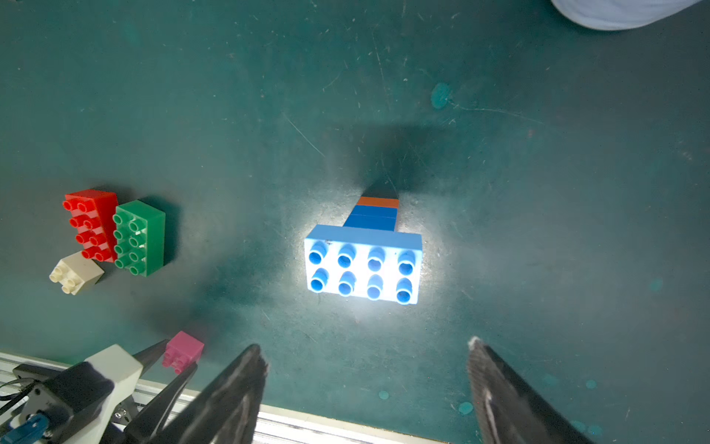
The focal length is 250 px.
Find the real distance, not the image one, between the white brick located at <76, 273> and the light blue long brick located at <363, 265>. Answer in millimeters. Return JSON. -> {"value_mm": 351}
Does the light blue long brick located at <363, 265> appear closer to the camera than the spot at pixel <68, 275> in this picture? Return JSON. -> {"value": true}
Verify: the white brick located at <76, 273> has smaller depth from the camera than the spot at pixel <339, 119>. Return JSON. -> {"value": false}
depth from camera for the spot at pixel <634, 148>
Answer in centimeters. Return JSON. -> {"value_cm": 16.2}
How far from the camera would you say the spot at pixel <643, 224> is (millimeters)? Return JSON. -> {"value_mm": 175}
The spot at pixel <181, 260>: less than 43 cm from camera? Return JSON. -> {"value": true}
